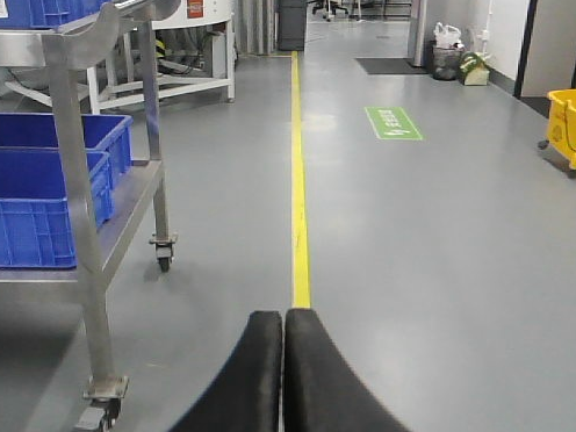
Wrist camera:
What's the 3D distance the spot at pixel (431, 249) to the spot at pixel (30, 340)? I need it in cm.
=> 141.5 cm
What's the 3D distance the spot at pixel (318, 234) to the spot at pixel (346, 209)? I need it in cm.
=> 26.9 cm
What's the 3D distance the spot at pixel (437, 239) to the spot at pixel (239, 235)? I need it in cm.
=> 77.9 cm
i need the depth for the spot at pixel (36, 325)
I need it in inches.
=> 67.7 in
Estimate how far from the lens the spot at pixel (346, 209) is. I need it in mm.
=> 2514 mm
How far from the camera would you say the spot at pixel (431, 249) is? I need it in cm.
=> 220.6 cm
